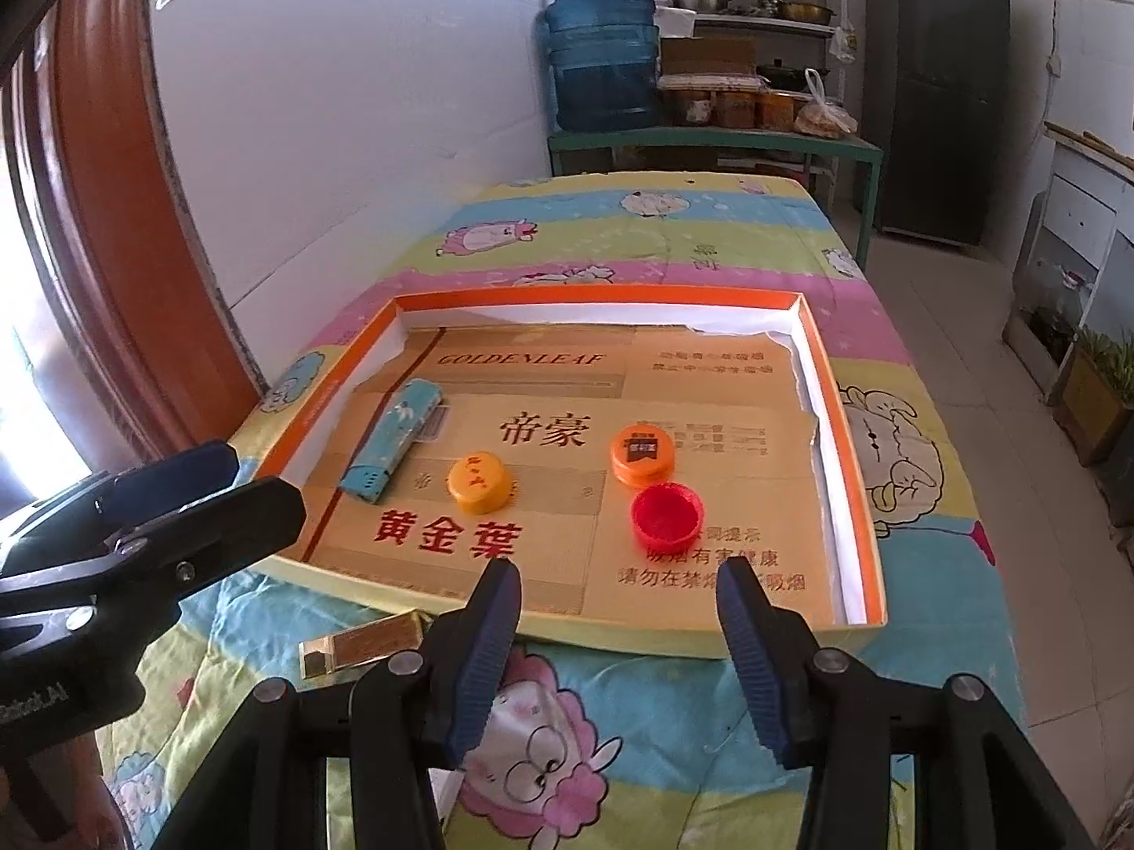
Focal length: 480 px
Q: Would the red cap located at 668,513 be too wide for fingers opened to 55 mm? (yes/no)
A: No.
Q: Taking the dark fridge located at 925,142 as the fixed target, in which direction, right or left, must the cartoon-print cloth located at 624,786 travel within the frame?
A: right
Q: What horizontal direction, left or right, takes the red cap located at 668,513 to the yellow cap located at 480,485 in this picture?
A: left
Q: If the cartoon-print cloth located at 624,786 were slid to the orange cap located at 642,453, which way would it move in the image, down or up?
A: up
